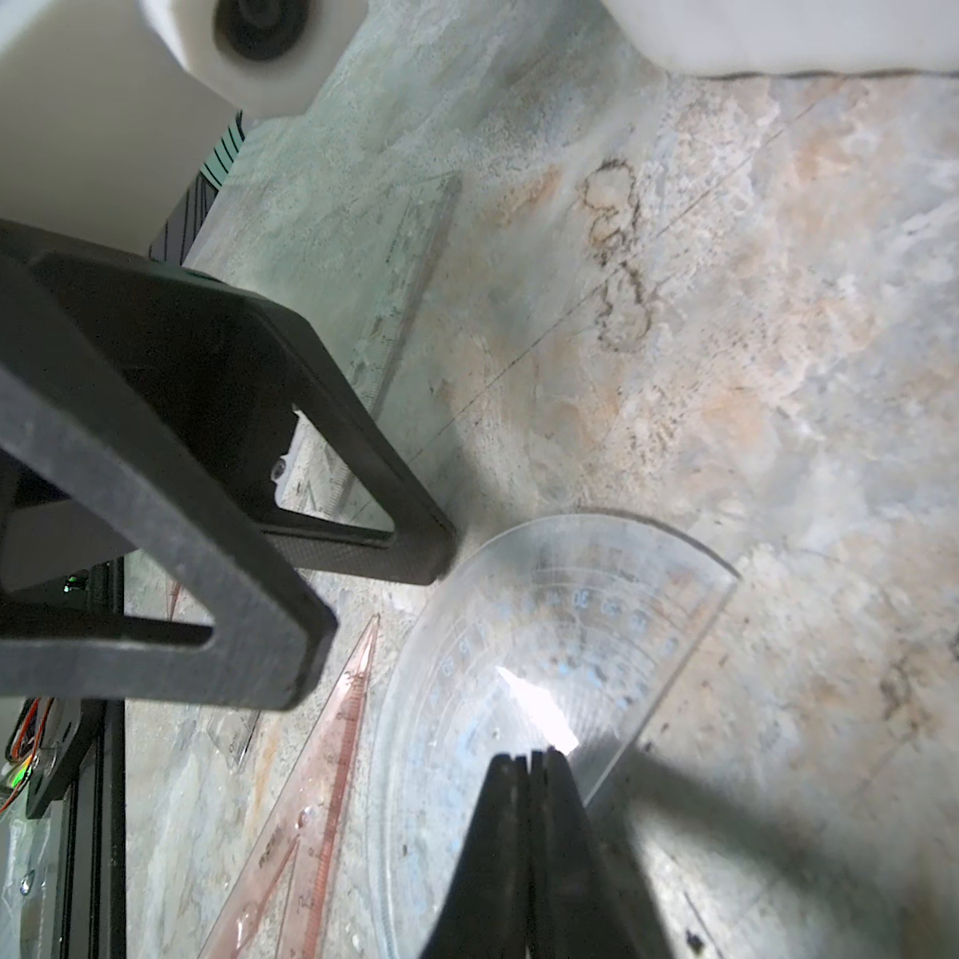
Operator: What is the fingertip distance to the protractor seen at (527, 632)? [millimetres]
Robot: ~25 millimeters
